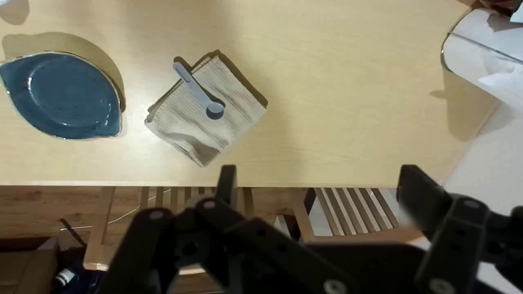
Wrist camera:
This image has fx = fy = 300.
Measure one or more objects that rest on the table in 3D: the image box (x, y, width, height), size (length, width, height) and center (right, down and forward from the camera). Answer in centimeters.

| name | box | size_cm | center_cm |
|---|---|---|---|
| beige folded cloth | [145, 56, 121, 111] | [21.1, 18.4, 3.7] | [-12.1, -7.0, 66.3] |

